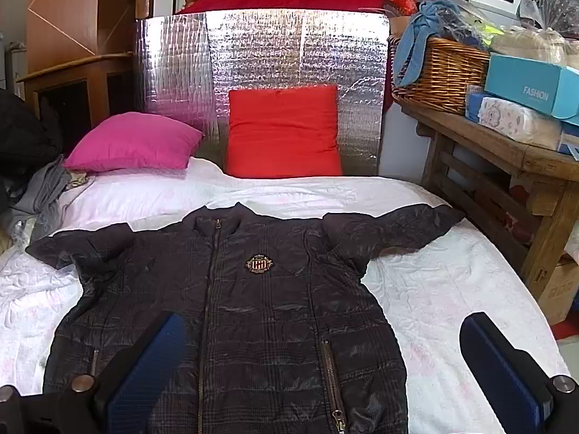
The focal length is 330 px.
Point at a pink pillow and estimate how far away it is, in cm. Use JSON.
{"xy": [127, 140], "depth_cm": 75.8}
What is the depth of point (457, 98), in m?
0.786
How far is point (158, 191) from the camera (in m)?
0.787
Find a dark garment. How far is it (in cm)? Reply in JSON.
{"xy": [277, 424], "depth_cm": 30.7}
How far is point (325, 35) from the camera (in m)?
1.041
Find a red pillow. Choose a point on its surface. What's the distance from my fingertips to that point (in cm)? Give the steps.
Where the fingertips would meet: pixel (321, 303), depth ≈ 12.9 cm
Red pillow: pixel (283, 133), depth ≈ 107.5 cm
Forward = object depth - fingertip depth = 107.5 - 12.9 = 94.6 cm
Right of the fingertips ≈ -12.2 cm
Down from the fingertips ≈ -30.3 cm
Distance = √(forward² + right² + down²) = √(94.6² + (-12.2)² + (-30.3)²) = 100.1 cm
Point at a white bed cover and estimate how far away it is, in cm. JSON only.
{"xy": [408, 291], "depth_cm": 54.8}
